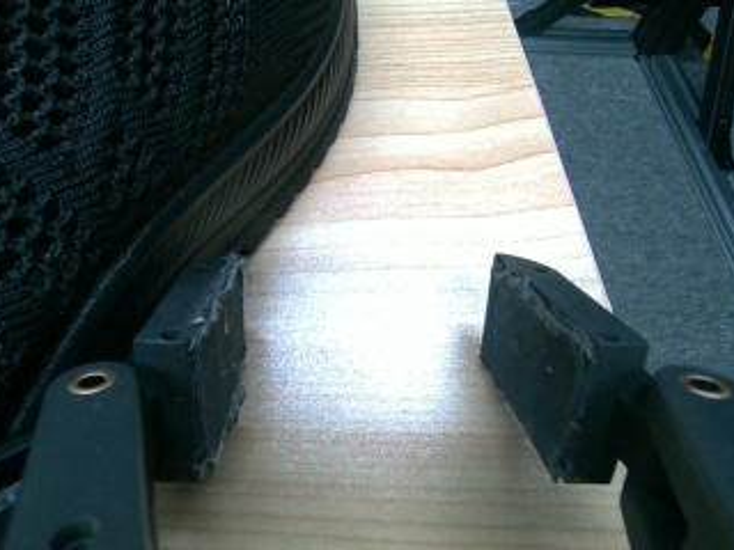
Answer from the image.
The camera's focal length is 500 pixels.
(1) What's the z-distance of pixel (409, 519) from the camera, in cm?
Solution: About 10 cm.
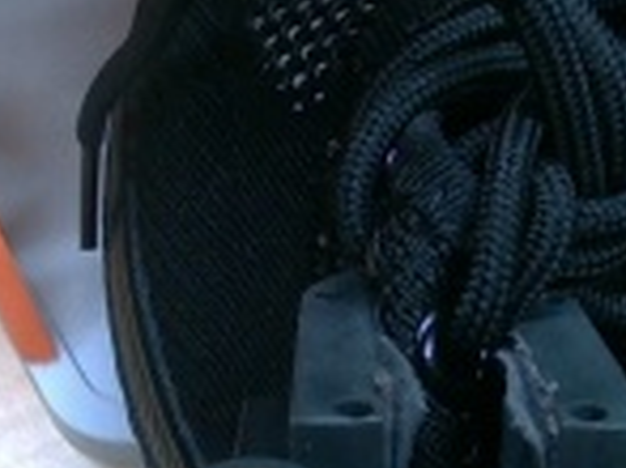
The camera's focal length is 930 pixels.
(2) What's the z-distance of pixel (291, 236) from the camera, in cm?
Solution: About 15 cm.
